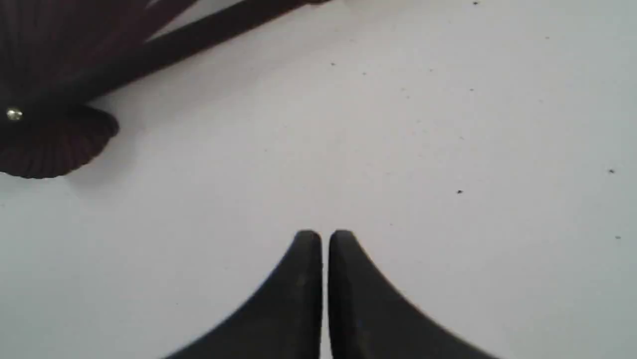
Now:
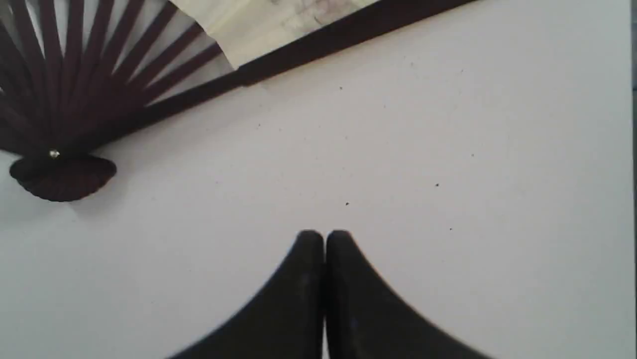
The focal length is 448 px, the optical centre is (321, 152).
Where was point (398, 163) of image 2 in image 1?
[554, 136]
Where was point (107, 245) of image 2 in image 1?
[115, 231]
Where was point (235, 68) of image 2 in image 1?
out of view
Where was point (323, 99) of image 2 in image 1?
[443, 24]
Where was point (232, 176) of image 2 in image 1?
[289, 144]
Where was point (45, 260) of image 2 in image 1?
[35, 244]
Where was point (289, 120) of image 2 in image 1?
[382, 59]
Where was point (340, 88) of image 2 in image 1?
[474, 4]
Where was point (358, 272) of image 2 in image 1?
on the gripper
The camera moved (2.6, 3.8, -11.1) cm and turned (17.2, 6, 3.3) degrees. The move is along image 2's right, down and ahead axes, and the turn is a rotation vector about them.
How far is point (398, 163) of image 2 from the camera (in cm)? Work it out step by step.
Same point in image 1: (554, 136)
Lens distortion: small
Without the rotation = (554, 136) rotated by (-17.2, -6, -3.3) degrees = (506, 259)
Shift in x = 506 - 398 = 108 px
Pixels from centre = 506 - 321 = 185 px
Depth = (focal length * move right - pixels from centre * move ahead) / shift = (448 * 2.6 - 185 * (-11.1)) / 108 = (1164.8 - (-2053.5)) / 108 = 3218.3 / 108 = 29.8 cm
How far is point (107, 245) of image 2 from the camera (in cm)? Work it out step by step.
Same point in image 1: (115, 231)
Lens distortion: small
Without the rotation = (115, 231) rotated by (-17.2, -6, -3.3) degrees = (36, 408)
Shift in y = 408 - 245 = 163 px
Pixels from centre = 408 - 152 = 256 px
Depth = (focal length * move down - pixels from centre * move ahead) / shift = (448 * 3.8 - 256 * (-11.1)) / 163 = (1702.4 - (-2841.6)) / 163 = 4544 / 163 = 27.9 cm
